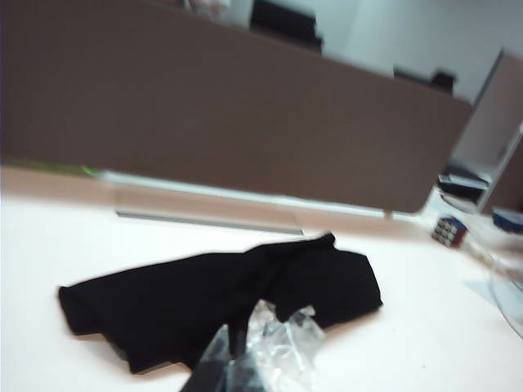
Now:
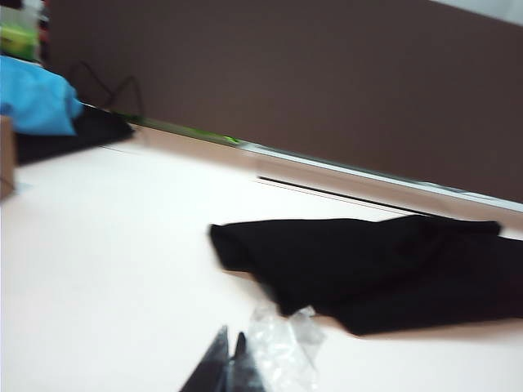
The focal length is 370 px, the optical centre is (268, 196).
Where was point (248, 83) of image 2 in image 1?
[98, 116]
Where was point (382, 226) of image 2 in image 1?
[232, 259]
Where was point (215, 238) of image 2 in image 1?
[63, 302]
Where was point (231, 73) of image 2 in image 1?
[79, 106]
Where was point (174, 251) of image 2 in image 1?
[17, 325]
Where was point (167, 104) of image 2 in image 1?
[7, 138]
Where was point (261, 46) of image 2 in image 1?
[109, 80]
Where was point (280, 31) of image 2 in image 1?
[127, 66]
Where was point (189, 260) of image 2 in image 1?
[35, 332]
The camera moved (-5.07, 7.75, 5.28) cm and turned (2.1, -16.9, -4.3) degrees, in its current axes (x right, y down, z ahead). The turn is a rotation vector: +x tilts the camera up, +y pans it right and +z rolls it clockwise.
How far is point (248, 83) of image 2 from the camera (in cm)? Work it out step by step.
Same point in image 1: (98, 116)
Lens distortion: small
Corrected for the turn = (98, 116) rotated by (-2.1, 16.9, 4.3) degrees = (223, 128)
Parallax in y = 128 − 83 = 45 px
Pixels from centre = 128 − 196 = -68 px
Depth = (focal length × move down − pixels from centre × move ahead) / parallax = (370 × 7.75 − (-68) × 5.28) / 45 = (2867.5 − (-359.04)) / 45 = 3226.54 / 45 = 71.7 cm
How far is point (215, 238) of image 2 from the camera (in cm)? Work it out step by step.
Same point in image 1: (63, 302)
Lens distortion: small
Corrected for the turn = (63, 302) rotated by (-2.1, 16.9, 4.3) degrees = (181, 294)
Parallax in y = 294 − 238 = 56 px
Pixels from centre = 294 − 196 = 98 px
Depth = (focal length × move down − pixels from centre × move ahead) / parallax = (370 × 7.75 − 98 × 5.28) / 56 = (2867.5 − 517.44) / 56 = 2350.06 / 56 = 42.0 cm
